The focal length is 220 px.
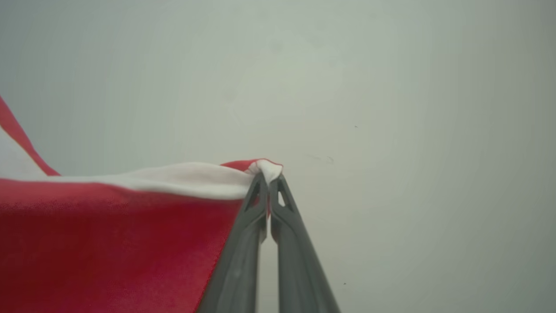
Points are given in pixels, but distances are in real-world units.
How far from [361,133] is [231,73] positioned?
1.286 ft

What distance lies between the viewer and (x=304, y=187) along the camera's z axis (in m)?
0.592

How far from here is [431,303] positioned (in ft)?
1.708

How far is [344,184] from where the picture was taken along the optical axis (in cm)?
58.2

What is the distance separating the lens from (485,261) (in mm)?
522

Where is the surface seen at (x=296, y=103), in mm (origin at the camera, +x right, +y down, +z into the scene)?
(50, -144, 606)

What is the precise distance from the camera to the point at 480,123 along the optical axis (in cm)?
54.7

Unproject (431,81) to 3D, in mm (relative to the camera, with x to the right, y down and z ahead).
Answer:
(397, -193, 569)

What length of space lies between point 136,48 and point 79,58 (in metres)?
0.171

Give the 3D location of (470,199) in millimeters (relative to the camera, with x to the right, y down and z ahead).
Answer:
(499, 111, 544)

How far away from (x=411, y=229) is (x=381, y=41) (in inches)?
19.66

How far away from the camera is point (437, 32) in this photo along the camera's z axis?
0.584m

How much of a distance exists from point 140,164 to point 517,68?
40.64 inches

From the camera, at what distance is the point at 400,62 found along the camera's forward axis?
58.2 cm

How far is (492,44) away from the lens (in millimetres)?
562

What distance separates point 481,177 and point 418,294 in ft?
1.118

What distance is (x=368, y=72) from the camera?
589mm

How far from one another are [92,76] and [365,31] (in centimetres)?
77.9
